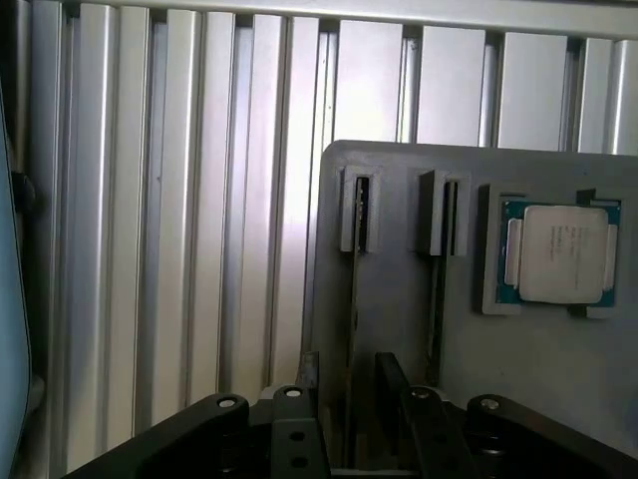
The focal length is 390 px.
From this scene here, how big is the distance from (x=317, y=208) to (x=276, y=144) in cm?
3.6

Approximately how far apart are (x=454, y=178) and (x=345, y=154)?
0.166 feet

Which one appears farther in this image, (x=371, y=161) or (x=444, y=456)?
(x=371, y=161)

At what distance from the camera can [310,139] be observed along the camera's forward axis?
0.19m

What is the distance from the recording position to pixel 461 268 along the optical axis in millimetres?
181

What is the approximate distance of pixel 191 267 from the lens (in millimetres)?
190

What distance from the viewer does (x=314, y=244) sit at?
190mm

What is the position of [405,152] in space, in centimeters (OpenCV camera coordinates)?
(4.0, -4.2, 18.0)

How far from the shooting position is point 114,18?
7.21 inches

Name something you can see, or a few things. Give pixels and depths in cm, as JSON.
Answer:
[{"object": "grey holder", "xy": [399, 200], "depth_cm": 18.0}, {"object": "square silver processor chip", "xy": [560, 252], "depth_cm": 16.9}, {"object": "ribbed aluminium table", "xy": [180, 200], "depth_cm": 18.8}]

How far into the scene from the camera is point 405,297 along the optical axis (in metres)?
0.18

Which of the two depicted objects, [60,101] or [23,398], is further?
[60,101]

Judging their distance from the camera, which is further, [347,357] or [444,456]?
[347,357]

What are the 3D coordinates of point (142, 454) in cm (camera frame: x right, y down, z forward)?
(-3.5, 4.2, 7.7)

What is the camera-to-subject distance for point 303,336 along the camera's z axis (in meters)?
0.19

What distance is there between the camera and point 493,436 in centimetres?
9.4

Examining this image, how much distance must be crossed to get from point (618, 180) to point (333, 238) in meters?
0.14

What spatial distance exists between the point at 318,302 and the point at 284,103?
0.316ft
